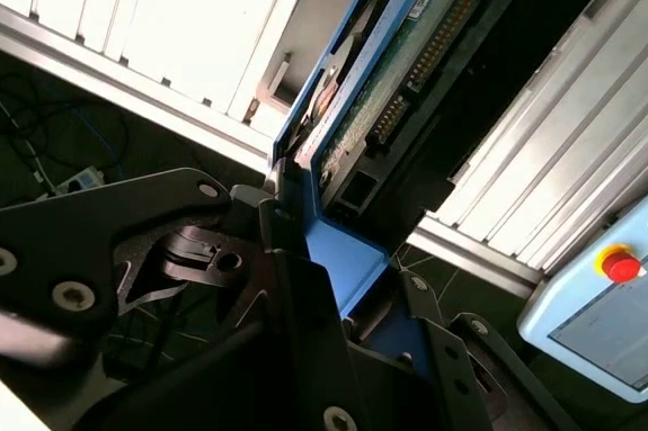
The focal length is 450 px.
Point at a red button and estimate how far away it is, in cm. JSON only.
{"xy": [622, 267], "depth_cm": 42.0}
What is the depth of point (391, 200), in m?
0.12
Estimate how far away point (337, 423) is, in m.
0.07
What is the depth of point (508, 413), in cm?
10.4
